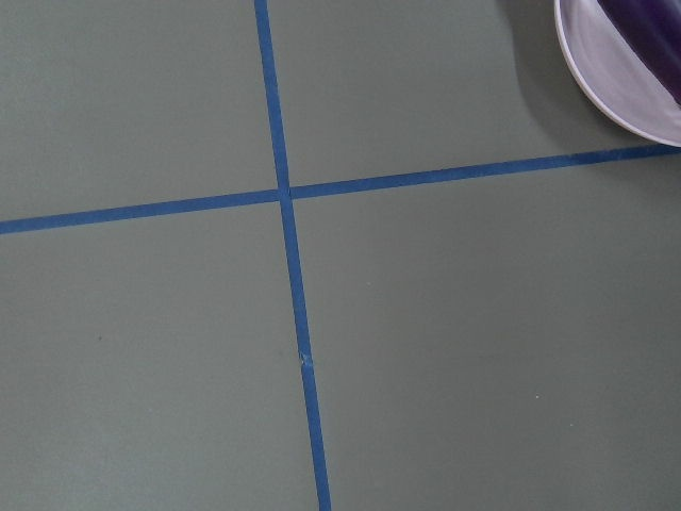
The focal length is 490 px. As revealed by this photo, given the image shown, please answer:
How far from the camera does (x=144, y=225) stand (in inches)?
15.41

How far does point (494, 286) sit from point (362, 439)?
0.165m

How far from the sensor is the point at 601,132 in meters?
0.404

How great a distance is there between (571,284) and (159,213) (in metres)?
0.339

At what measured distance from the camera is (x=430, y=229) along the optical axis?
401 millimetres

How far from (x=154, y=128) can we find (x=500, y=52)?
28.3 cm

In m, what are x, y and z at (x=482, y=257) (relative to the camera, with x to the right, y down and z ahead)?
(0.115, -0.001, 0.404)

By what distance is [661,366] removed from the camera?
1.353 ft

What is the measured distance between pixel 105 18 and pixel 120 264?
0.193m

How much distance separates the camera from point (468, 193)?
40.1 centimetres

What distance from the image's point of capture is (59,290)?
0.390 metres

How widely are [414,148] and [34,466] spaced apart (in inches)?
15.64

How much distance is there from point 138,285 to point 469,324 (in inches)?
10.55

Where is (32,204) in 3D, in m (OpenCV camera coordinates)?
(-0.242, -0.042, 0.387)

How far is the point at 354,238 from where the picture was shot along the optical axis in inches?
15.71

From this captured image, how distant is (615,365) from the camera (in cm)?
41.1

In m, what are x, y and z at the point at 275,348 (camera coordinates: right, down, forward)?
(-0.053, 0.073, 0.399)

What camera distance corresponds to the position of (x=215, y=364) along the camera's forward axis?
1.304 ft
